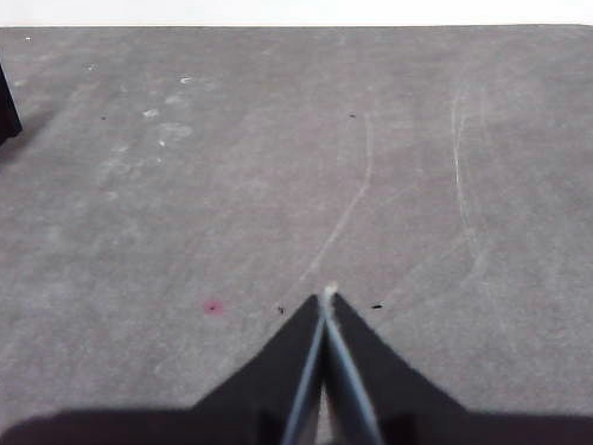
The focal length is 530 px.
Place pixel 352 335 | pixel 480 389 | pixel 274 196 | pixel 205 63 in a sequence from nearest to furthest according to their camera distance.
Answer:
1. pixel 352 335
2. pixel 480 389
3. pixel 274 196
4. pixel 205 63

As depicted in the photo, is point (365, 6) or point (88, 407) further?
point (365, 6)

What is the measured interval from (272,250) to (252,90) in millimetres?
253

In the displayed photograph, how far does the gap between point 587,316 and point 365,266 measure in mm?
122

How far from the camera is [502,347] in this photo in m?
0.266

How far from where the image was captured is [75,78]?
0.567 metres

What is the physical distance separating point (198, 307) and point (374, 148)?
209 millimetres

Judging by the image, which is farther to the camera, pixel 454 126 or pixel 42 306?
pixel 454 126

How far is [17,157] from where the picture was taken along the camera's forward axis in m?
0.436

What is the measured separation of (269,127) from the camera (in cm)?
46.9

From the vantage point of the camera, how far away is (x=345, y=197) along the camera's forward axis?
378 millimetres

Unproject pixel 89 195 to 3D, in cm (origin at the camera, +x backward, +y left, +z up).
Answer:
(-38.9, 14.6, 2.0)

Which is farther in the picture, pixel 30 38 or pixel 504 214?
pixel 30 38

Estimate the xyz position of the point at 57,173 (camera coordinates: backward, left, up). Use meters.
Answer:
(-0.413, 0.179, 0.037)

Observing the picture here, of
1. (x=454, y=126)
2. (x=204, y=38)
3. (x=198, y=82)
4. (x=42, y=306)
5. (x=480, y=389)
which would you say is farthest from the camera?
(x=204, y=38)

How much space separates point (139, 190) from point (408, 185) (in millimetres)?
195

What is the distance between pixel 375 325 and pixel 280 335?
0.184 meters

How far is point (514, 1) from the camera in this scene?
663mm

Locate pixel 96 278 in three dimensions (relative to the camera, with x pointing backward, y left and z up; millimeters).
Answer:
(-318, 115, -32)

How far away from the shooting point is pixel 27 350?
0.277 meters

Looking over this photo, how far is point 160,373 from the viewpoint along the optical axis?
0.263 m

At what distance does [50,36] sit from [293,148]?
434 mm

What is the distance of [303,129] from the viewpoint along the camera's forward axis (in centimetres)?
46.4
